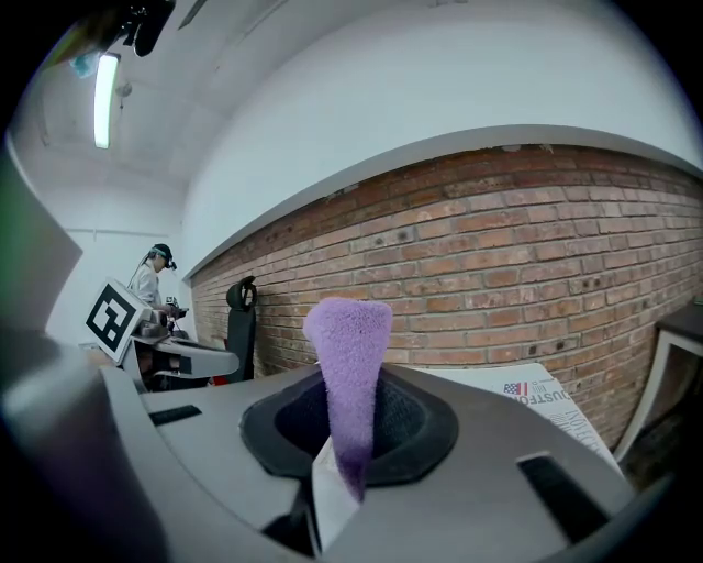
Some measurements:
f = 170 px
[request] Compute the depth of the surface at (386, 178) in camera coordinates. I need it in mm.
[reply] 554 mm or so.
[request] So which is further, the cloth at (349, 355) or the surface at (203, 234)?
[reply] The surface at (203, 234), by depth.
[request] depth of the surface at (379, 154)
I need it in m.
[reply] Roughly 0.422 m.
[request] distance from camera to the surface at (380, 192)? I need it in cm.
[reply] Somewhere near 56.7 cm.
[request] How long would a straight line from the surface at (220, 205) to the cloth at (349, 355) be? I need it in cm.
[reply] Roughly 143.9 cm in a straight line.
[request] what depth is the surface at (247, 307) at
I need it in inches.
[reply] 26.9 in or so.
